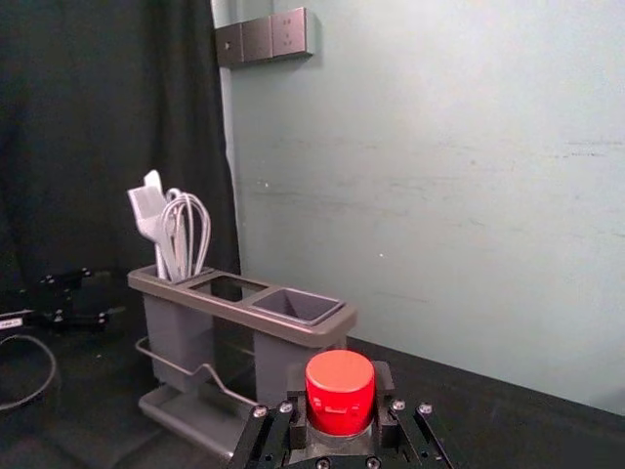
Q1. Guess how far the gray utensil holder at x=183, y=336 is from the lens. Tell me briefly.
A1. Estimated at 37.4 cm.

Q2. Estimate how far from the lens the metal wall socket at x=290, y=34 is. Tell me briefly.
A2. Roughly 80.5 cm.

